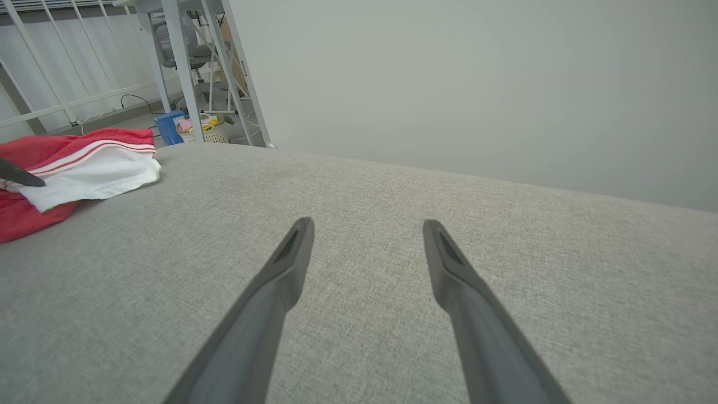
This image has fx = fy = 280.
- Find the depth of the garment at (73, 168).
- About 300 millimeters.
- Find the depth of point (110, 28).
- About 2105 millimeters.
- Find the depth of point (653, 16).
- About 281 millimeters.
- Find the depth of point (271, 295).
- About 74 millimeters.
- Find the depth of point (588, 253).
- About 170 millimeters.
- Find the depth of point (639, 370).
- About 110 millimeters.
